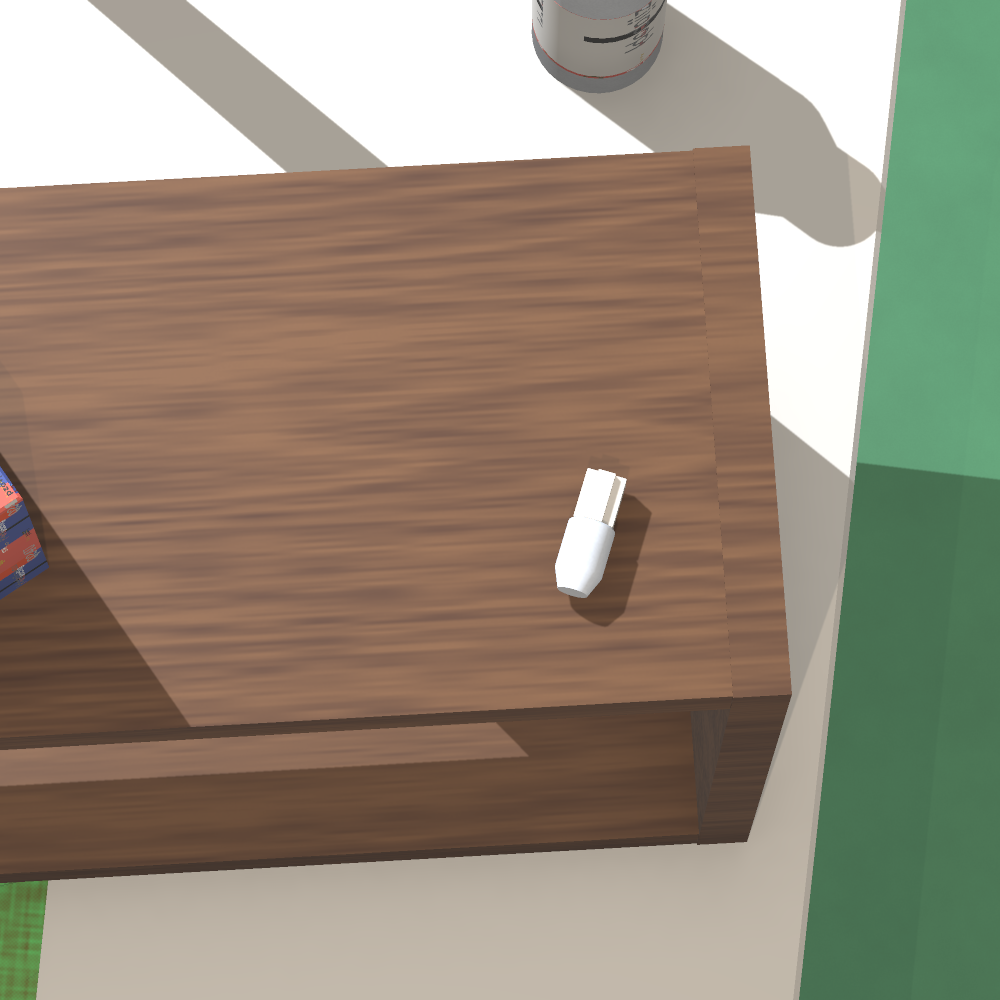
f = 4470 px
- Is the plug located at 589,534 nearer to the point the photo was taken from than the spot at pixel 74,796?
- Yes
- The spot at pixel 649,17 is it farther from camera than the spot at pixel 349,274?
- Yes
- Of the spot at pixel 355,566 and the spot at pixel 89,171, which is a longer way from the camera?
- Comparing the spot at pixel 89,171 and the spot at pixel 355,566, the more distant object is the spot at pixel 89,171.
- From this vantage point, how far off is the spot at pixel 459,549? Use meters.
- The distance between the lens and the spot at pixel 459,549 is 1.28 m.
